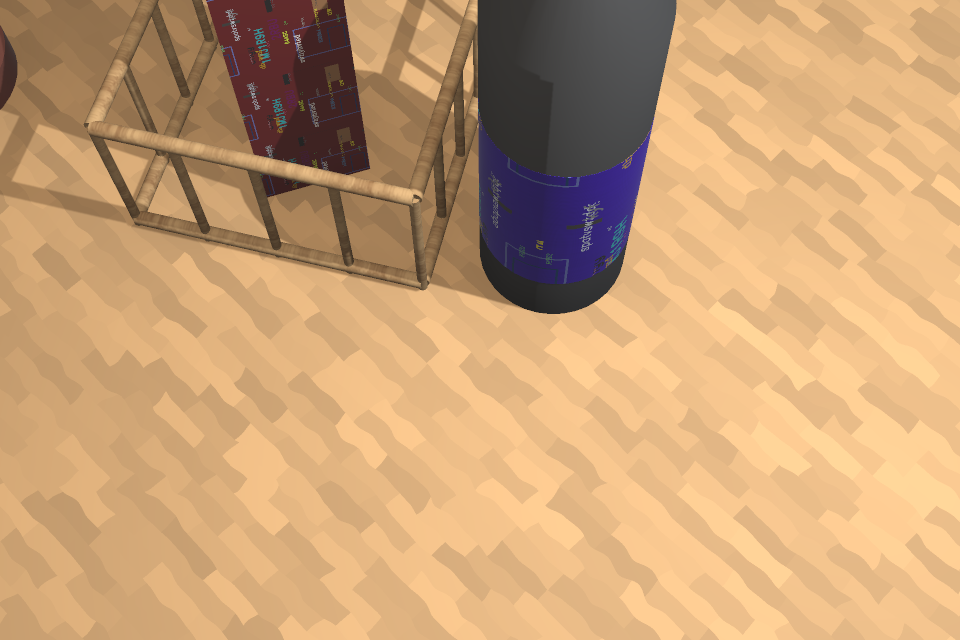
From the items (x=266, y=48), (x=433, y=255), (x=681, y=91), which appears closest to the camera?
(x=266, y=48)

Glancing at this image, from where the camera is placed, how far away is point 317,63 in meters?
0.681

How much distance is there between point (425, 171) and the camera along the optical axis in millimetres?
665

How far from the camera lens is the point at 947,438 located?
0.714m

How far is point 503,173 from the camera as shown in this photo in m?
0.629

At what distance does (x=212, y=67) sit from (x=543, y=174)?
1.027 feet

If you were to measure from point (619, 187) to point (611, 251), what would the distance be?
0.073m

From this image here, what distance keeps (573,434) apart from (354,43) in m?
0.306

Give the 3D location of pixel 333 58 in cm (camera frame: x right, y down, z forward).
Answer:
(-7.9, -14.2, 68.2)

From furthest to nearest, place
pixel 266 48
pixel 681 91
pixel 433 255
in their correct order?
pixel 681 91
pixel 433 255
pixel 266 48

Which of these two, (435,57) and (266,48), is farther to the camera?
(435,57)

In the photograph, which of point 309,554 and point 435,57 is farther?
point 435,57

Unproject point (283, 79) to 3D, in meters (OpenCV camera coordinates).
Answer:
(-0.107, -0.131, 0.684)

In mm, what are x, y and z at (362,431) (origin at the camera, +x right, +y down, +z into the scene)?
(-67, 64, 717)

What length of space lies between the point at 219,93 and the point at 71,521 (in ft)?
0.952

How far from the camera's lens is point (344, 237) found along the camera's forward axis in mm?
719

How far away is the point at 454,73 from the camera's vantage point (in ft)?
2.266

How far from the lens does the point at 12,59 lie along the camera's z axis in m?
0.815

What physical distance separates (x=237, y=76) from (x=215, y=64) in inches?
6.55

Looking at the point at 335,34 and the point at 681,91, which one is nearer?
the point at 335,34

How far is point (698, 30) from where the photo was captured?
2.740 ft

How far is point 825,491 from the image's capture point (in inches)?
27.60

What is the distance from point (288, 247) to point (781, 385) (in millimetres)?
302
